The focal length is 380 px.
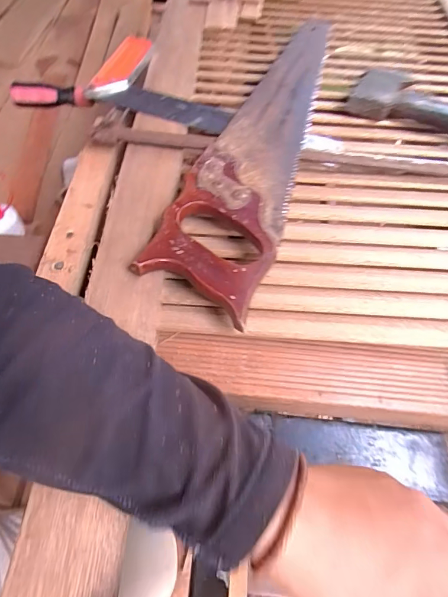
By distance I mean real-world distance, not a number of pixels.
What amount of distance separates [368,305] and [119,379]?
0.723 ft

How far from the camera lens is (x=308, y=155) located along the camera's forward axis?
38.5 cm

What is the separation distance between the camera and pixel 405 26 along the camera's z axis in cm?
55.7

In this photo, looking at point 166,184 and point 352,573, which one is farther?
point 166,184

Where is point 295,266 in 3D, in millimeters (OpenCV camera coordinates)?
(65, -32, 350)

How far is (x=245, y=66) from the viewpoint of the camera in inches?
19.58

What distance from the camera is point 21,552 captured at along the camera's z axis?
0.237 metres

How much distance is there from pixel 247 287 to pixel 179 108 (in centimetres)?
25.3

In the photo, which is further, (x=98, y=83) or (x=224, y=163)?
(x=98, y=83)

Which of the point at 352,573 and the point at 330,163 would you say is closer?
the point at 352,573

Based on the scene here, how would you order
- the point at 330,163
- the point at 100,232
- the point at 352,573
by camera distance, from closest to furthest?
the point at 352,573
the point at 100,232
the point at 330,163

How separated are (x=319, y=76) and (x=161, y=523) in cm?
50.5

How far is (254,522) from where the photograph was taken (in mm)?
185

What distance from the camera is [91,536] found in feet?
0.792

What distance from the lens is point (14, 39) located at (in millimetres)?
1207

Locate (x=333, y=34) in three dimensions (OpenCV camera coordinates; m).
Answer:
(0.162, -0.395, 0.529)

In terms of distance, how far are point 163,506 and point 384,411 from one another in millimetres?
211

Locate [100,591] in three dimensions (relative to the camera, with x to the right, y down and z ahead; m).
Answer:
(-0.069, 0.163, 0.231)

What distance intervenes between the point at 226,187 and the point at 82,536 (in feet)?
0.920

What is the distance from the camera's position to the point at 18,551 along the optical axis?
0.778ft

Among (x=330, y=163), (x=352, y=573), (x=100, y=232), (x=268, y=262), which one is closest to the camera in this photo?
(x=352, y=573)

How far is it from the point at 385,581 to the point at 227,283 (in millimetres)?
197

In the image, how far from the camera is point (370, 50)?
1.704ft
